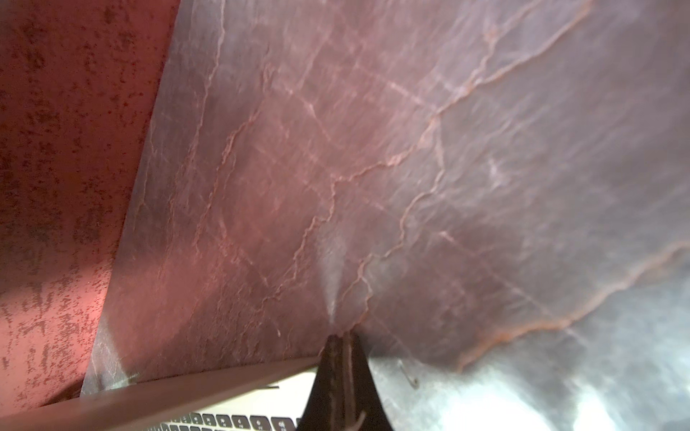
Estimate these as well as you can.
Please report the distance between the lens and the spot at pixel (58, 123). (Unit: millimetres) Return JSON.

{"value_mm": 147}

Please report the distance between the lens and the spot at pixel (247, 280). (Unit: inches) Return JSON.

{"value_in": 4.9}

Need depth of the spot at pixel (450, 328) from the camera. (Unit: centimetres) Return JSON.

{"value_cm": 7.8}

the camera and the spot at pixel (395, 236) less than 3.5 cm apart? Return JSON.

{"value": false}

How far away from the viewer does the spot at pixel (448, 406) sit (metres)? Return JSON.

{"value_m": 0.083}

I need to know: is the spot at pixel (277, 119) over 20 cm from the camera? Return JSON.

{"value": false}

